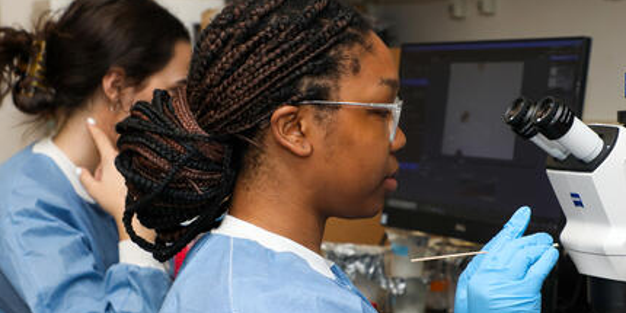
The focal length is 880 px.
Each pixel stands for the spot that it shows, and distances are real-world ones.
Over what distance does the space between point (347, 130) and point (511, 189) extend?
597 millimetres

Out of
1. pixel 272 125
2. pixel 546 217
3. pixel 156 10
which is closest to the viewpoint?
pixel 272 125

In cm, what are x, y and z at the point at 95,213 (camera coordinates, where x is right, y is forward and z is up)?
(-42, 171, -11)

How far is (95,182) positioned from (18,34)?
0.37 meters

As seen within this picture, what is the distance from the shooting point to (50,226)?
1570 millimetres

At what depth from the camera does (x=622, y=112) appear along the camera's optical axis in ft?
3.32

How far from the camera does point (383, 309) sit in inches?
67.3

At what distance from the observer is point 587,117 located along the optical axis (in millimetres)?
1853

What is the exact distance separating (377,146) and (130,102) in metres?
0.86

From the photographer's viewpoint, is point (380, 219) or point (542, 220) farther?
point (380, 219)

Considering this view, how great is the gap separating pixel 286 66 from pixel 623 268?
432mm

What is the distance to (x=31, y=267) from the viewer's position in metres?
1.49

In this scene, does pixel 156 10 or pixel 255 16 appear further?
pixel 156 10

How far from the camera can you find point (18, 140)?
3.02m

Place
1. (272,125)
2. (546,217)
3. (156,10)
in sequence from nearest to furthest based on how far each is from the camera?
(272,125)
(546,217)
(156,10)

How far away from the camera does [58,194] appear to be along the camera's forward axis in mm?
1651

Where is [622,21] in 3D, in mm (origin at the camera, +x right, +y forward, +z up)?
(625, 1743, 274)

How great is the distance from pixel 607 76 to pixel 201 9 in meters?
1.31

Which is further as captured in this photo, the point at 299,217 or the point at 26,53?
the point at 26,53

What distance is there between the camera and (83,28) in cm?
171

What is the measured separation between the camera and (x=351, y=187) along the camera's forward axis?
3.17 ft

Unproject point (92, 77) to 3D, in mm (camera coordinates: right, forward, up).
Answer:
(-423, 1712, 151)

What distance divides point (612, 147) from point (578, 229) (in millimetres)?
110
